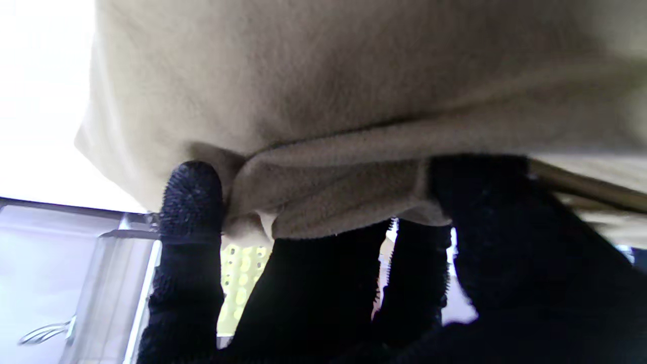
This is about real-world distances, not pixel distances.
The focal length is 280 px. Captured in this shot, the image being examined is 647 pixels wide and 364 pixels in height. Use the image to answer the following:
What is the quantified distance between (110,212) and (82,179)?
0.559 ft

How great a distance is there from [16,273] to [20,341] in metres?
0.10

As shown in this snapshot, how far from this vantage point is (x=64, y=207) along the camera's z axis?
1.529 ft

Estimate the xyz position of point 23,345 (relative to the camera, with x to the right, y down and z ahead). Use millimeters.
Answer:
(-442, 242, 404)

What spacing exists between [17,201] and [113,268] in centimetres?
18.4

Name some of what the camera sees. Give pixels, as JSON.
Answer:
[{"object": "brown pillowcase", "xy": [344, 192]}]

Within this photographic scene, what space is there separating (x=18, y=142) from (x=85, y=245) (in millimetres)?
279

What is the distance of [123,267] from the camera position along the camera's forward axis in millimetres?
493

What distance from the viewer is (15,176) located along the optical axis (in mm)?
348

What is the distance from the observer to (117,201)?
0.44 m

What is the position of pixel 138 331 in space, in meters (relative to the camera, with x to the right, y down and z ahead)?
(-0.308, 0.254, 0.473)

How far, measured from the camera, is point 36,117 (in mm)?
224

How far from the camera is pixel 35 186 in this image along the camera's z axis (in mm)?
379

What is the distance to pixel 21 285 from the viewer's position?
16.67 inches

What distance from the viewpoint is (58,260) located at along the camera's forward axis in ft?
1.49
